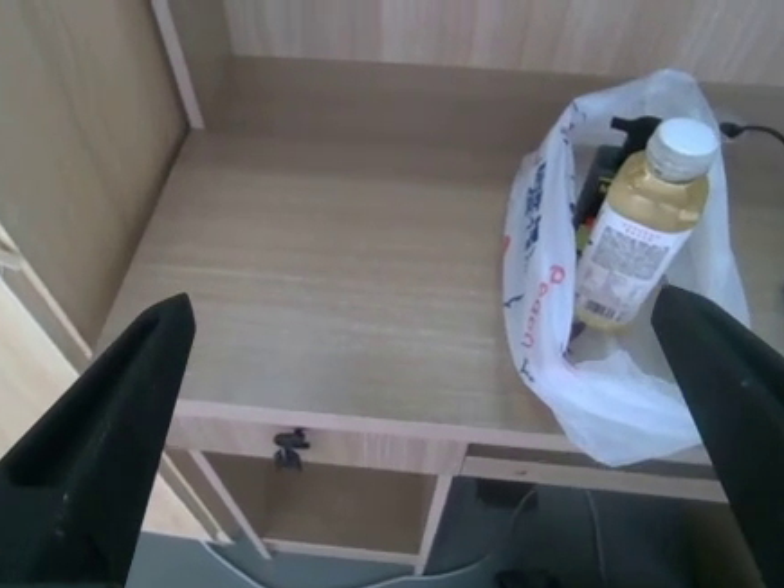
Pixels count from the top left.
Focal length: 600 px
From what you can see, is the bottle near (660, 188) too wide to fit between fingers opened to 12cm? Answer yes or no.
no

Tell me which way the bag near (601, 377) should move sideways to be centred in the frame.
left

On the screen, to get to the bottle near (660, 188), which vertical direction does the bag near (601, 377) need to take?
up

